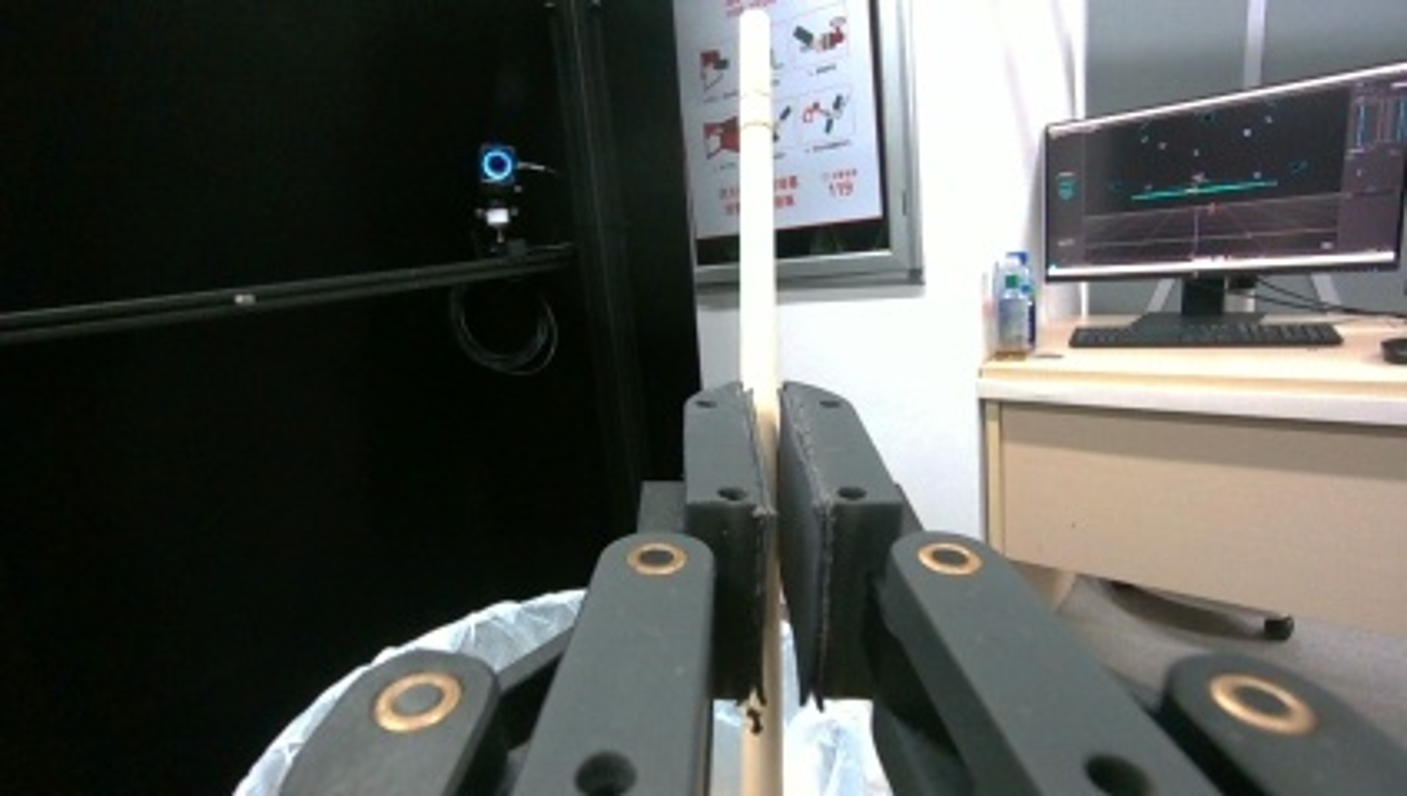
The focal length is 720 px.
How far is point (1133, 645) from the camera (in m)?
1.630
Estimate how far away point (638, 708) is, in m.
0.055
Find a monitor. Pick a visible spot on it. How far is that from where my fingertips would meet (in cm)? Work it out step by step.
Where the fingertips would meet: pixel (758, 453), depth ≈ 11.2 cm
Monitor: pixel (1216, 170), depth ≈ 140.3 cm
Forward = object depth − fingertip depth = 140.3 − 11.2 = 129.1 cm
Right of the fingertips ≈ 100.5 cm
Down from the fingertips ≈ -45.9 cm
Total distance = √(forward² + right² + down²) = √(129.1² + 100.5² + (-45.9)²) = 169.9 cm
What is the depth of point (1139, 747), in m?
0.051
